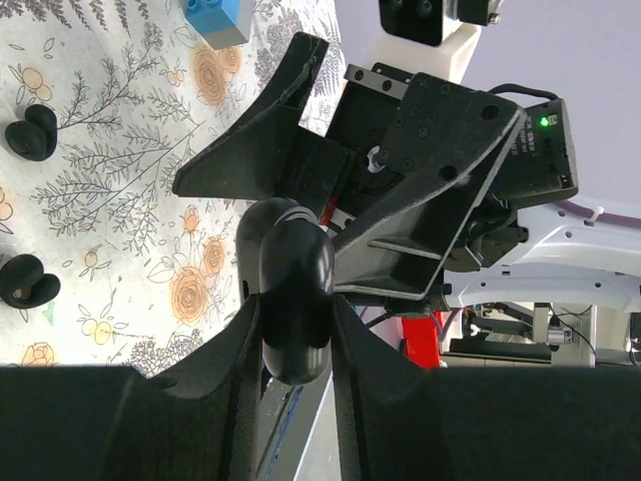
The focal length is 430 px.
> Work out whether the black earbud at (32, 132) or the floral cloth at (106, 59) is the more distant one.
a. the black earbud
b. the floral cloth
b
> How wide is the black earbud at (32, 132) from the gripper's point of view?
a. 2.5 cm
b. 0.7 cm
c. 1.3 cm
a
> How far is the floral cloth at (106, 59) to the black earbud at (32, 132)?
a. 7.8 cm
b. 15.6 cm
a
